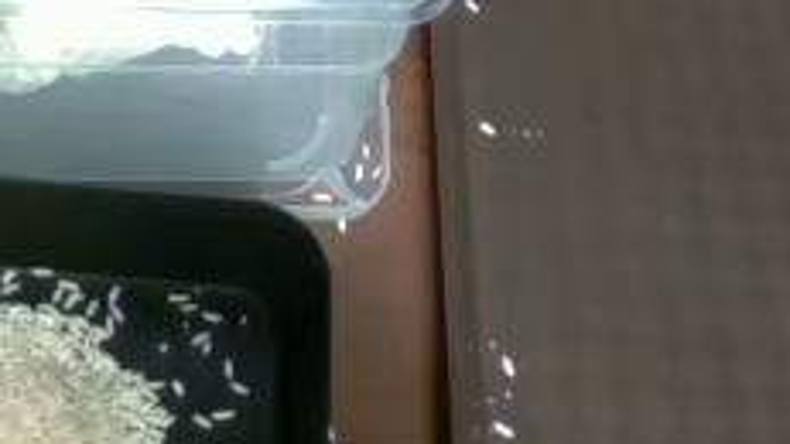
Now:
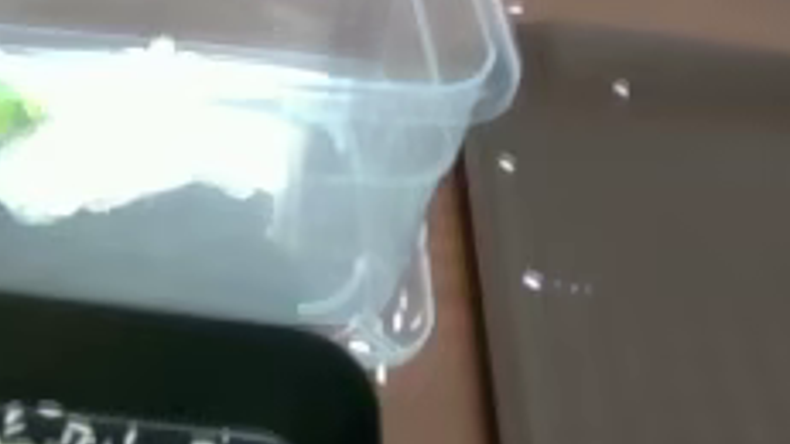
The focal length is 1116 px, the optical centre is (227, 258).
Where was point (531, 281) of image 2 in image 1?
[487, 127]
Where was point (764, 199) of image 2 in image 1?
[720, 34]
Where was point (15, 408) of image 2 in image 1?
[10, 269]
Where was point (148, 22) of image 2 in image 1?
out of view
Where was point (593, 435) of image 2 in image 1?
[532, 277]
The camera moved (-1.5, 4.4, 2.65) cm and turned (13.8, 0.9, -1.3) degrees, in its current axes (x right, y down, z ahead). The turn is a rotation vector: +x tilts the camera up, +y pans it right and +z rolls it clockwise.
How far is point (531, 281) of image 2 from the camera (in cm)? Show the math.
In image 1: (487, 127)
Lens distortion: small
Corrected for the turn = (487, 127) rotated by (-13.8, -0.9, 1.3) degrees = (469, 403)
Parallax in y = 403 − 281 = 122 px
Pixels from centre = 403 − 258 = 145 px
Depth = (focal length × move down − pixels from centre × move ahead) ÷ parallax = (1116 × 4.4 − 145 × 2.65) ÷ 122 = (4910.4 − 384.25) ÷ 122 = 4526.15 ÷ 122 = 37.1 cm
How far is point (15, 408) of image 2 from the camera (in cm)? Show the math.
In image 1: (10, 269)
Lens distortion: small
Corrected for the turn = (10, 269) rotated by (-13.8, -0.9, 1.3) degrees = (-19, 539)
Parallax in y = 539 − 408 = 131 px
Pixels from centre = 539 − 258 = 281 px
Depth = (focal length × move down − pixels from centre × move ahead) ÷ parallax = (1116 × 4.4 − 281 × 2.65) ÷ 131 = (4910.4 − 744.65) ÷ 131 = 4165.75 ÷ 131 = 31.8 cm
